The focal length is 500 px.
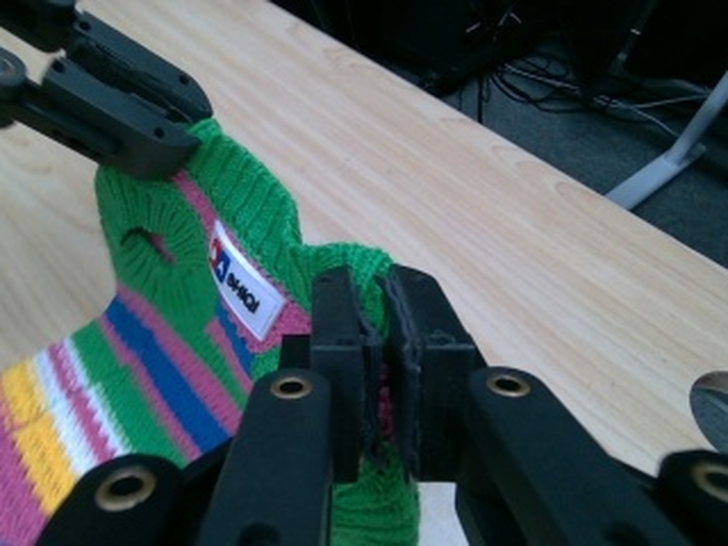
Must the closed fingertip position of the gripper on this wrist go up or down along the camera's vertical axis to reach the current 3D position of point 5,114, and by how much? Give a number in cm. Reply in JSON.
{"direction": "up", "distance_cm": 4.7}

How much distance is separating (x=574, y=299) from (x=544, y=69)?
1616 millimetres

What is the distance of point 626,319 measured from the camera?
0.256 meters

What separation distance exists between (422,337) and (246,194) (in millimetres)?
79

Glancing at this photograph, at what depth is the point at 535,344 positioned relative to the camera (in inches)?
9.46

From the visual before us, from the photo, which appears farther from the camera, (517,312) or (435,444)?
(517,312)

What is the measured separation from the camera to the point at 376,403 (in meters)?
0.088

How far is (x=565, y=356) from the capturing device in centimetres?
23.8

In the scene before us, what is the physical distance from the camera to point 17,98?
0.117 m

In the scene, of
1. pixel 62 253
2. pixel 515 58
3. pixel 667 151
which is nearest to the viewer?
pixel 62 253

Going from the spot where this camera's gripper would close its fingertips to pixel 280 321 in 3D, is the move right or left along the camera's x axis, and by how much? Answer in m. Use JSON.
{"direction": "left", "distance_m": 0.020}

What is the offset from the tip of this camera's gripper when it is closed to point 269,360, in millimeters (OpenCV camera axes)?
(-24, 15, 7)

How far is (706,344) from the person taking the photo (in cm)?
25.1

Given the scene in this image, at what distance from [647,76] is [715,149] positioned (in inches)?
11.04

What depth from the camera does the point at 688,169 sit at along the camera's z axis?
1.383 meters

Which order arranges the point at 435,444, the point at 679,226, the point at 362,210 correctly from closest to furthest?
1. the point at 435,444
2. the point at 362,210
3. the point at 679,226

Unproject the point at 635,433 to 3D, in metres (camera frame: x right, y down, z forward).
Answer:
(0.115, 0.068, 0.217)

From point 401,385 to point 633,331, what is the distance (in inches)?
8.25

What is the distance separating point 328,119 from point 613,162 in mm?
1255

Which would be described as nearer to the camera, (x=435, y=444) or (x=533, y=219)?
(x=435, y=444)

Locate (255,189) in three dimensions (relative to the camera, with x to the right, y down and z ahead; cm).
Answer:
(-3.0, -2.3, 13.6)

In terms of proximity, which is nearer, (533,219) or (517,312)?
(517,312)

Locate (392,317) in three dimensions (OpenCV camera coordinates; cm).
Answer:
(0.5, 0.8, 9.1)

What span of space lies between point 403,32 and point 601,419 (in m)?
1.452

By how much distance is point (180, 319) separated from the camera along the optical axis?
0.594ft

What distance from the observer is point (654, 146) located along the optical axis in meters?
1.435

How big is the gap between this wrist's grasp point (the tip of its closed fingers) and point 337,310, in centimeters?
2.8
